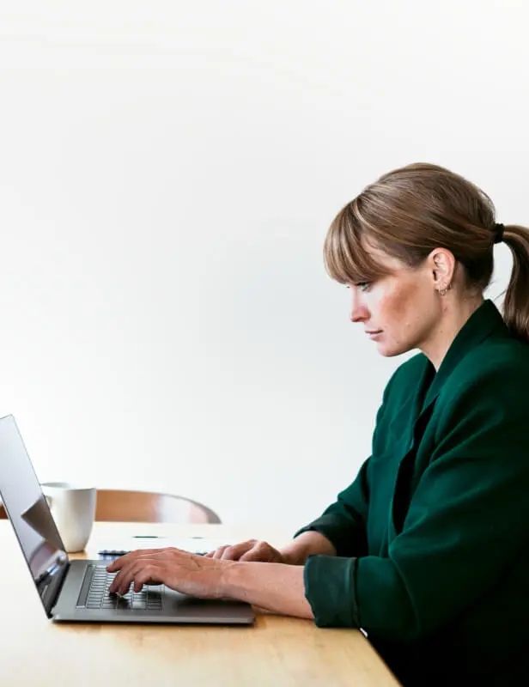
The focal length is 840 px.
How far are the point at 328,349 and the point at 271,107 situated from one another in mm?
833

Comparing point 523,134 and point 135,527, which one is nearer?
point 135,527

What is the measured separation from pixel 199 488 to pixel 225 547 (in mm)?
1476

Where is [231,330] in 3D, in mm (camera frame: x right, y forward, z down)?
(-110, 2818, -44)

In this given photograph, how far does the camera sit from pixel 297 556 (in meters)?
1.47

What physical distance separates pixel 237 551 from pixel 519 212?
1982 mm

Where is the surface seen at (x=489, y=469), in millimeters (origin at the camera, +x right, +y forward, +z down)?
(310, 1158, 173)

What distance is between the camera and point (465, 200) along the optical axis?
1.37m

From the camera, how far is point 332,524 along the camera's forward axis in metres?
1.59

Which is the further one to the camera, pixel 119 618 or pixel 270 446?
pixel 270 446

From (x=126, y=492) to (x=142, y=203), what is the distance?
1.01 m

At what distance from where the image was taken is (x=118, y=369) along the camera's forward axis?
2783 mm

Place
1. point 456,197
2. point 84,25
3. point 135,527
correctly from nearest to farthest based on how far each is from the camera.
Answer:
1. point 456,197
2. point 135,527
3. point 84,25

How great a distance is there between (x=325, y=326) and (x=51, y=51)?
127 centimetres

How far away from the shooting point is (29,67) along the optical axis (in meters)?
2.74

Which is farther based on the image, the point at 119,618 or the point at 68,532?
the point at 68,532

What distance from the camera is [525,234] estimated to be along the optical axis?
1429 mm

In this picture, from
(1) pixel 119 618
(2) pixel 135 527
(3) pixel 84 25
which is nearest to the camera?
(1) pixel 119 618

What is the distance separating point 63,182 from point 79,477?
97 centimetres

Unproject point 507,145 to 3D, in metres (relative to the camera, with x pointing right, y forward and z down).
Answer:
(0.84, 2.89, -0.68)

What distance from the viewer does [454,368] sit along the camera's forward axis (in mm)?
1358

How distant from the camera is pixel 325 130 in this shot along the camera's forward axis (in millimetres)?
2842

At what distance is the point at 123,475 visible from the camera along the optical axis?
9.14 feet
